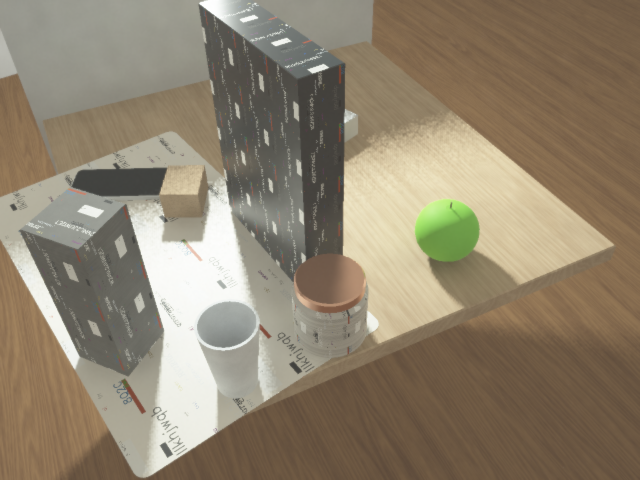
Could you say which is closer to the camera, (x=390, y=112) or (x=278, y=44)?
(x=278, y=44)

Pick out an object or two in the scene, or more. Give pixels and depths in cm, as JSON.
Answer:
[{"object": "cup", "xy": [226, 332], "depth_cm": 68.4}]

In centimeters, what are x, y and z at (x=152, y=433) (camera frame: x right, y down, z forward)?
(-17.7, 20.5, 65.9)

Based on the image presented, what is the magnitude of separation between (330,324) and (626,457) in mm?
1275

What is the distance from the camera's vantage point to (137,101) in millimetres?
1151

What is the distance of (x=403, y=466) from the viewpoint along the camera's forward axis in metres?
1.58

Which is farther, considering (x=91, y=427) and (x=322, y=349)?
(x=91, y=427)

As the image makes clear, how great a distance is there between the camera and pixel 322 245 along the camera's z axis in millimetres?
743

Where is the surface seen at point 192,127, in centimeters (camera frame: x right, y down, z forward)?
(-22.2, -19.6, 108.4)

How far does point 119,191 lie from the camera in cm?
94.4

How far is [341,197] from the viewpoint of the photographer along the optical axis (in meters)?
0.71

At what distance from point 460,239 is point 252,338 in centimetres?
31.0

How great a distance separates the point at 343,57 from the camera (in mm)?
1261

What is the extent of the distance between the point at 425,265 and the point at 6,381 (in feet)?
4.78

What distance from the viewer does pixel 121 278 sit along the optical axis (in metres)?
0.65

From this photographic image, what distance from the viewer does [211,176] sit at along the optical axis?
981mm

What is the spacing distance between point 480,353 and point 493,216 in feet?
3.34

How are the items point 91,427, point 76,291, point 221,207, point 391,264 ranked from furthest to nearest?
point 91,427, point 221,207, point 391,264, point 76,291
